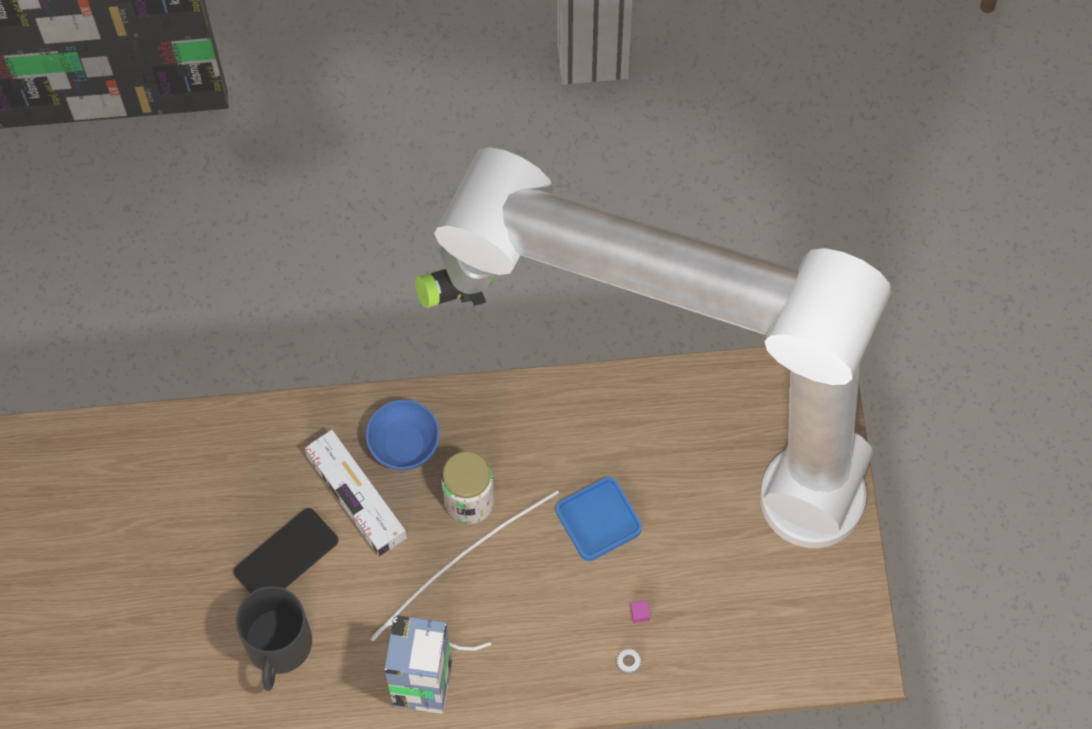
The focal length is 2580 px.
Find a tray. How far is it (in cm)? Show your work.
Location: (599, 519)
Edges: (568, 535), (629, 502)
Size in the image = √((629 − 568)² + (535 − 502)²) = 69 px
Physical size ≈ 9.6 cm
Depth = focal length × physical size / size in the image = 2580 × 9.6 / 69 = 359.0 cm
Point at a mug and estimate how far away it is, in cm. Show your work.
Location: (274, 632)
Edges: (255, 590), (294, 669)
Size in the image = √((294 − 255)² + (669 − 590)²) = 88 px
Physical size ≈ 12.0 cm
Depth = focal length × physical size / size in the image = 2580 × 12.0 / 88 = 351.8 cm
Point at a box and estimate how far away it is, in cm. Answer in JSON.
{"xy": [418, 664], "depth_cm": 328.8}
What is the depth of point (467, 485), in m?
3.456
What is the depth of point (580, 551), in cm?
353.3
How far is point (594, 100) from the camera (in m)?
4.812
